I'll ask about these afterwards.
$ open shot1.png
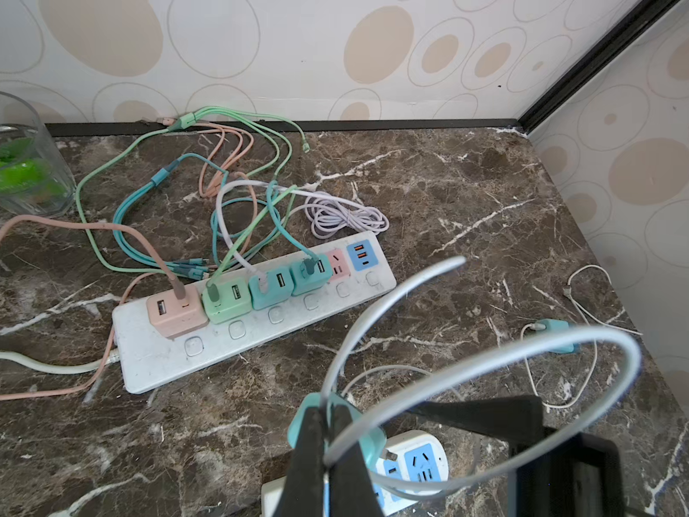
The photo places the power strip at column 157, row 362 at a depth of 255 mm.
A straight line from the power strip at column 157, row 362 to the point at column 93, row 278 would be 120 mm long.
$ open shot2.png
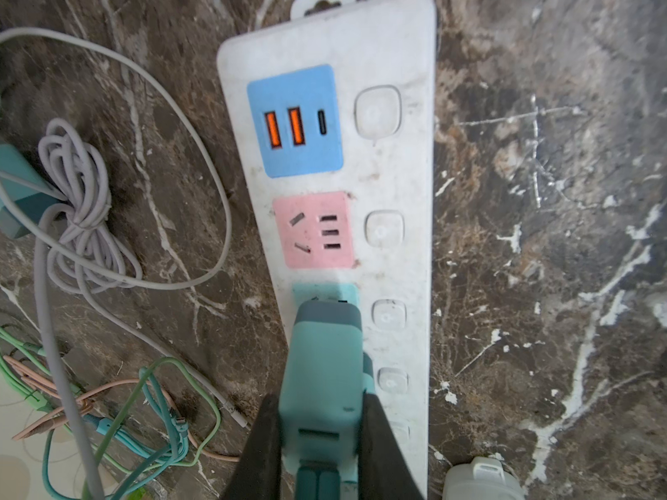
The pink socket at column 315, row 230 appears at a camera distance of 125 mm.
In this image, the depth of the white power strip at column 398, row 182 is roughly 109 mm.
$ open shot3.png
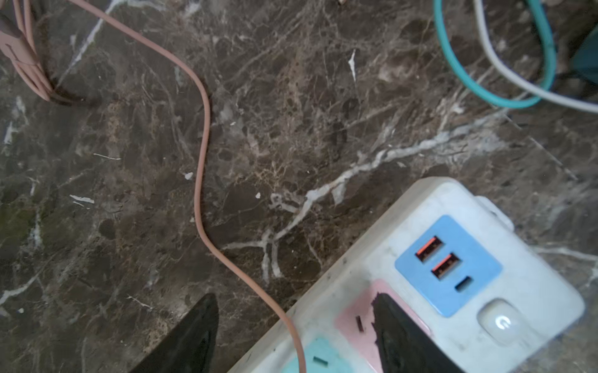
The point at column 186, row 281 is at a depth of 158 mm.
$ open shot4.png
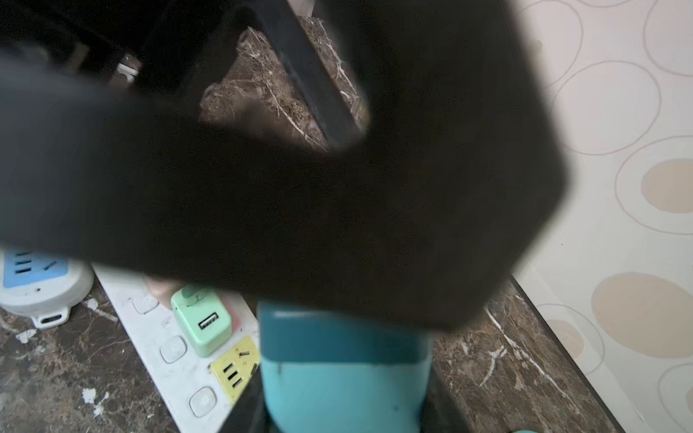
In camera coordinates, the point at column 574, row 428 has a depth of 360 mm.
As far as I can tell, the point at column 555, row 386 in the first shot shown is 427 mm from the camera.
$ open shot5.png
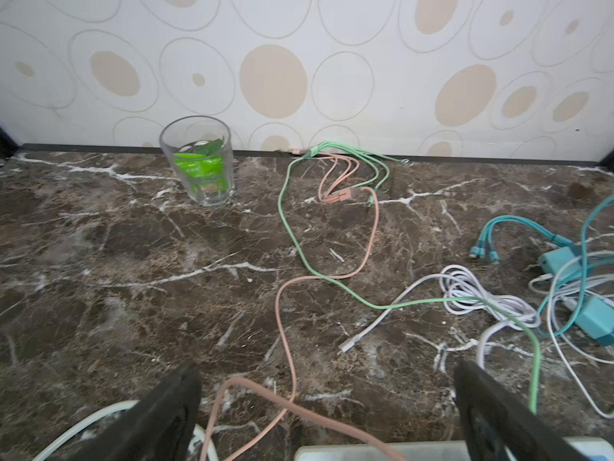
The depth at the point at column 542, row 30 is 361 mm.
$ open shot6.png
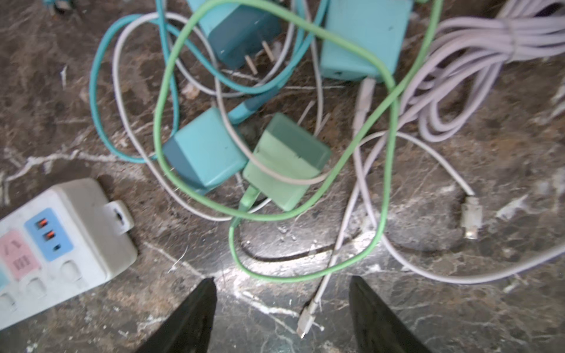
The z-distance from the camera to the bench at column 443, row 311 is 151 mm.
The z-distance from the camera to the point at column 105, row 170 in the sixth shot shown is 169 mm.
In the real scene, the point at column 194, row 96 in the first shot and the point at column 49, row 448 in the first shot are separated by 399 mm, point to point.
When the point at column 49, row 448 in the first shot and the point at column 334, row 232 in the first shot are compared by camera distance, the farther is the point at column 334, row 232 in the first shot.
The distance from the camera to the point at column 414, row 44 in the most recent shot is 120 mm.
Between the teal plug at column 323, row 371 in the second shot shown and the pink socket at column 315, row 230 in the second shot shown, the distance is 57 mm.
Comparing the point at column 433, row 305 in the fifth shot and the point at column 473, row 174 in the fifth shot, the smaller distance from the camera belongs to the point at column 433, row 305 in the fifth shot.
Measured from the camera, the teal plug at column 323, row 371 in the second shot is 90 mm away.
